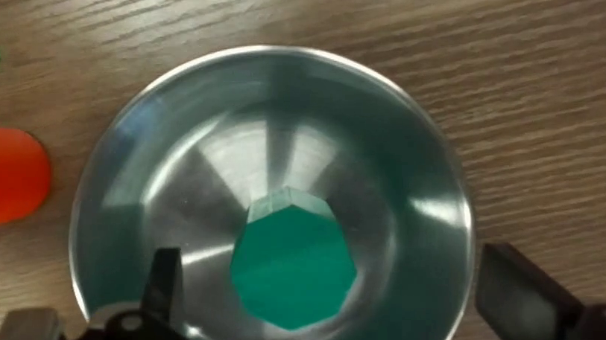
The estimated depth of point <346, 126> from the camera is 20 centimeters.
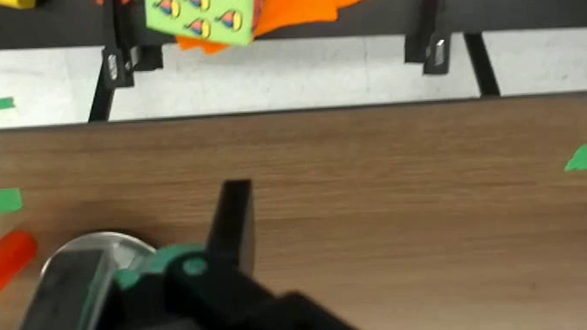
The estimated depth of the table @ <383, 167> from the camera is 60 centimeters.
